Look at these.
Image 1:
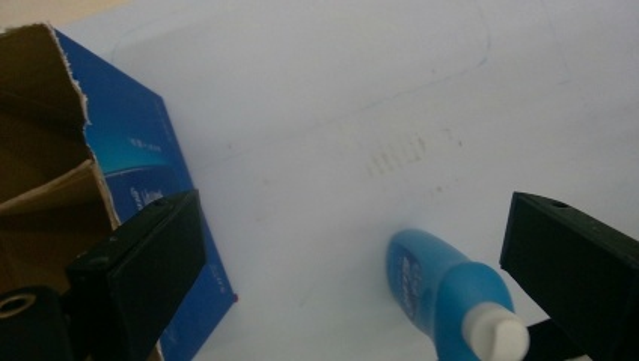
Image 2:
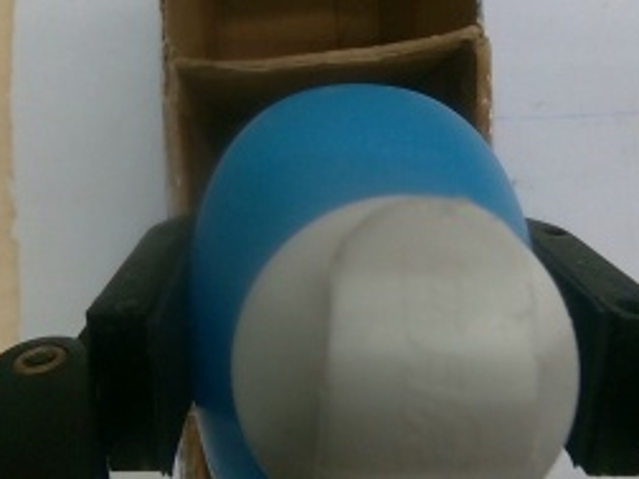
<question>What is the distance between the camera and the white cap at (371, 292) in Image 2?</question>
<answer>It's 62 mm away.</answer>
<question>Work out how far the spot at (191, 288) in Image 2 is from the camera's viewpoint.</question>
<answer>About 87 mm.</answer>
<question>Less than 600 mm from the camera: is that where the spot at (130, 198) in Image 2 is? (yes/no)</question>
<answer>yes</answer>
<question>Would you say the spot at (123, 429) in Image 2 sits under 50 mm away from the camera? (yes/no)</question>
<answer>no</answer>
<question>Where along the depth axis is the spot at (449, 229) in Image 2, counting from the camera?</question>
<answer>68 mm or so.</answer>
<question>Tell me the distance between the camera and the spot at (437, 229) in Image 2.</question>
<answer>Approximately 68 mm.</answer>
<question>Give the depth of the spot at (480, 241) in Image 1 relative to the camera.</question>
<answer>357 mm or so.</answer>
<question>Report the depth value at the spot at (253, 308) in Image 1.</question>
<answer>It's about 352 mm away.</answer>
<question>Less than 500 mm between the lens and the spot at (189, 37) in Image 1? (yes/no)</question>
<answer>yes</answer>
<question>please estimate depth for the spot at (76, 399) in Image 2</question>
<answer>Approximately 63 mm.</answer>
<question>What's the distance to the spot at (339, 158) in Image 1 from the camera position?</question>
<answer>357 mm, roughly.</answer>
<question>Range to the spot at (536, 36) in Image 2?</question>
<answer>About 320 mm from the camera.</answer>
